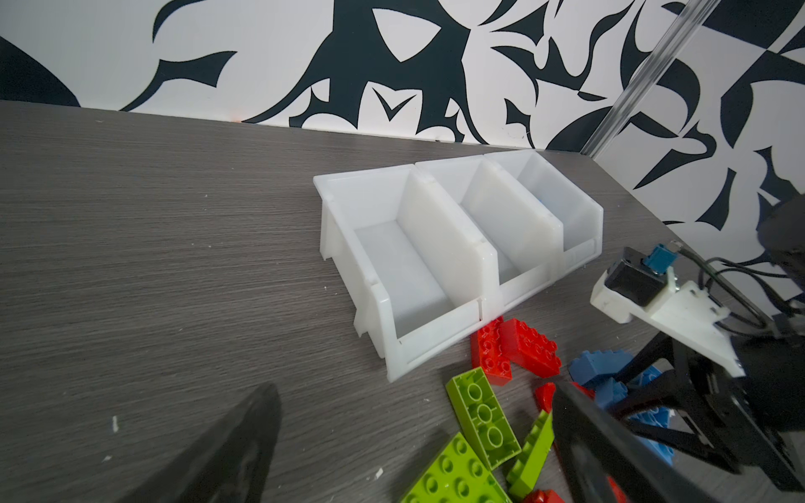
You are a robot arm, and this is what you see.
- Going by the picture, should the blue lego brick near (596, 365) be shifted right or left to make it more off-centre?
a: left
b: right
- b
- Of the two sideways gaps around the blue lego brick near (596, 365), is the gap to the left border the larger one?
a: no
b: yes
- b
